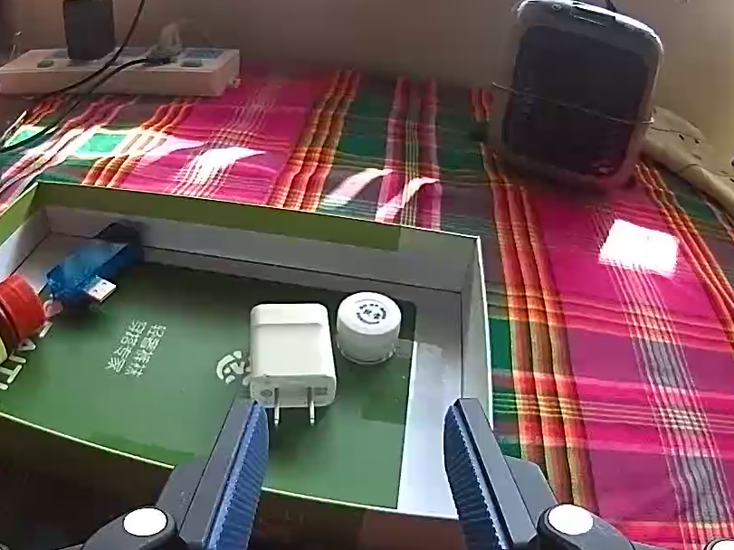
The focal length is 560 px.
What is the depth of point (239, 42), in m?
0.568
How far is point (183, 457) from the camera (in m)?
0.194
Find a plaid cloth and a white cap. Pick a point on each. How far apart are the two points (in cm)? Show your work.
Plaid cloth: pixel (672, 404), depth ≈ 23.1 cm
White cap: pixel (366, 327), depth ≈ 23.0 cm
Offset across the image ≈ 15.5 cm
Depth offset = 23.1 - 23.0 = 0.1 cm
Total distance = √(offset across the image² + depth offset²) = √(15.5² + 0.1²) = 15.5 cm
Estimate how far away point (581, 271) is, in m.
0.310
